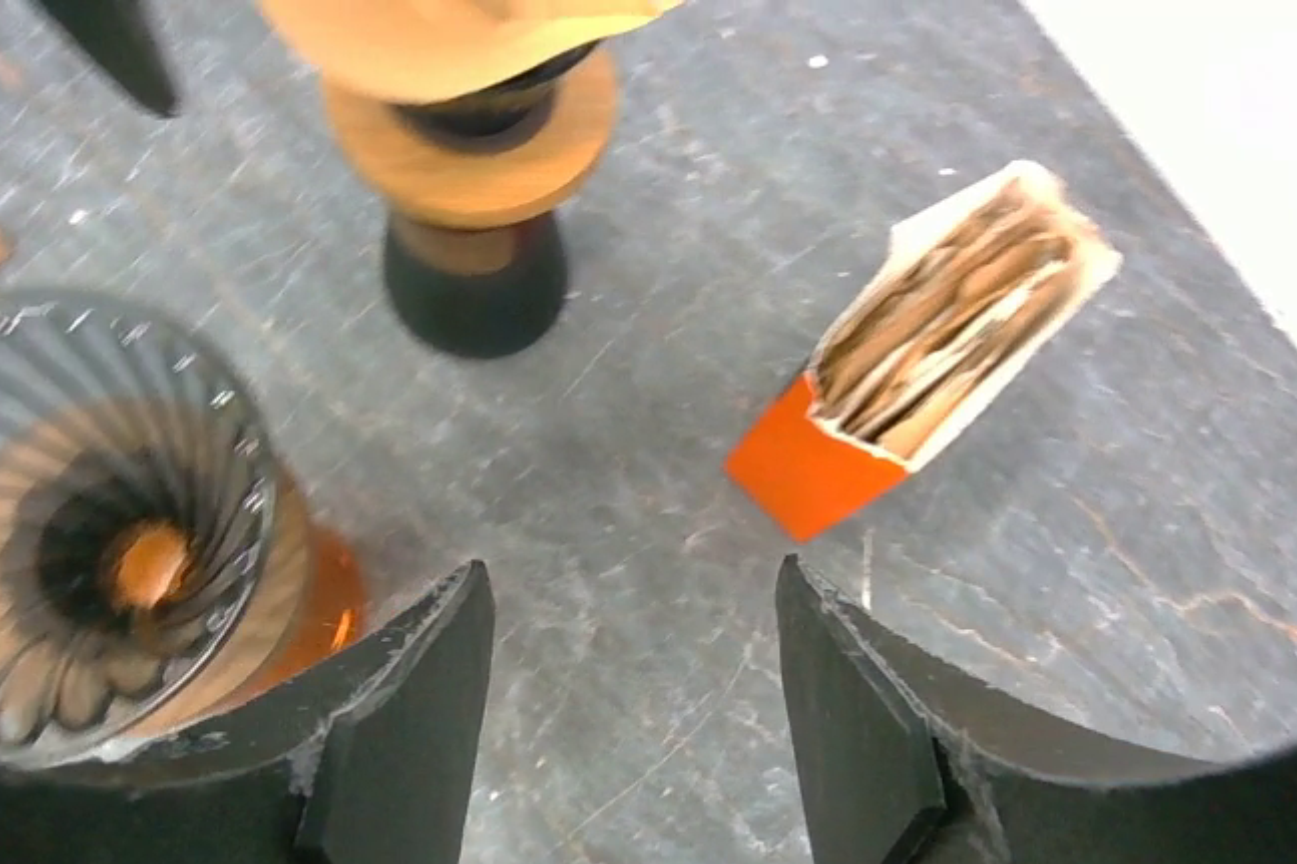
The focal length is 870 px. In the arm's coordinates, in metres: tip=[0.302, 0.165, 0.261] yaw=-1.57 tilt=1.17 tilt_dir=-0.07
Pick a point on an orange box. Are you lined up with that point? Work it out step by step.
Orange box: at (808, 472)
Going straight down, the gripper lands at: (550, 673)
Offset right in the image ≈ 0.098 m
Offset up in the image ≈ 0.076 m
Image right, in the arm's axes = (cos(yaw), sin(yaw)) = (cos(-1.57), sin(-1.57)) = (0.001, -1.000)
Image up, in the arm's axes = (-sin(yaw), cos(yaw)) = (1.000, 0.001)
Move = offset right × image right + offset up × image up = 0.098 × (0.001, -1.000) + 0.076 × (1.000, 0.001) = (0.076, -0.098) m
New position = tip + move = (0.302, 0.165) + (0.076, -0.098) = (0.378, 0.067) m
Distance to move = √(0.076² + (-0.098)²) = 0.124 m
Lined up (within 0.02 m)? 0.124 ≥ 0.02, so no
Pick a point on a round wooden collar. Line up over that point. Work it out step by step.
Round wooden collar: at (474, 191)
Going straight down, the gripper lands at: (550, 673)
Offset right in the image ≈ -0.037 m
Offset up in the image ≈ 0.146 m
Image right, in the arm's axes = (cos(yaw), sin(yaw)) = (cos(-1.57), sin(-1.57)) = (0.001, -1.000)
Image up, in the arm's axes = (-sin(yaw), cos(yaw)) = (1.000, 0.001)
Move = offset right × image right + offset up × image up = -0.037 × (0.001, -1.000) + 0.146 × (1.000, 0.001) = (0.146, 0.037) m
New position = tip + move = (0.302, 0.165) + (0.146, 0.037) = (0.448, 0.202) m
Distance to move = √(0.146² + 0.037²) = 0.151 m
Lined up already (within 0.02 m)? 0.151 ≥ 0.02, so no
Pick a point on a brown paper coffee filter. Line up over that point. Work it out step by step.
Brown paper coffee filter: at (413, 51)
Going straight down, the gripper lands at: (550, 673)
Offset right in the image ≈ -0.050 m
Offset up in the image ≈ 0.141 m
Image right, in the arm's axes = (cos(yaw), sin(yaw)) = (cos(-1.57), sin(-1.57)) = (0.001, -1.000)
Image up, in the arm's axes = (-sin(yaw), cos(yaw)) = (1.000, 0.001)
Move = offset right × image right + offset up × image up = -0.050 × (0.001, -1.000) + 0.141 × (1.000, 0.001) = (0.141, 0.050) m
New position = tip + move = (0.302, 0.165) + (0.141, 0.050) = (0.443, 0.215) m
Distance to move = √(0.141² + 0.050²) = 0.150 m
Lined up already (within 0.02 m)? 0.150 ≥ 0.02, so no
